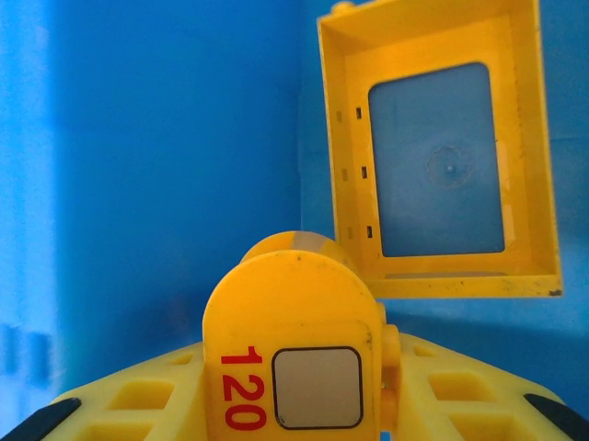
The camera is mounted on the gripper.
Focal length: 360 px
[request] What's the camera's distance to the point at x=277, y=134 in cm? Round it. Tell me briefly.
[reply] 15cm, roughly.
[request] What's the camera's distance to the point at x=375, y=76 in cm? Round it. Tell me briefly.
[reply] 14cm, roughly.
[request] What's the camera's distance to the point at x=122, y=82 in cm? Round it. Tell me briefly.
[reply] 8cm, roughly.
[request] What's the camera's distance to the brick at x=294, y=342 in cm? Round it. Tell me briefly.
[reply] 7cm, roughly.
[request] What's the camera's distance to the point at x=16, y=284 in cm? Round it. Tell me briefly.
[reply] 8cm, roughly.
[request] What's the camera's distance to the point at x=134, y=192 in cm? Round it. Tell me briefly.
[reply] 9cm, roughly.
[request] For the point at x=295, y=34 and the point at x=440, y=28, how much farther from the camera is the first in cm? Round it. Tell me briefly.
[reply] Approximately 3cm.
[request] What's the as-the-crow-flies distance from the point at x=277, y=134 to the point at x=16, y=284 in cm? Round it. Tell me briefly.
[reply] 10cm or so.
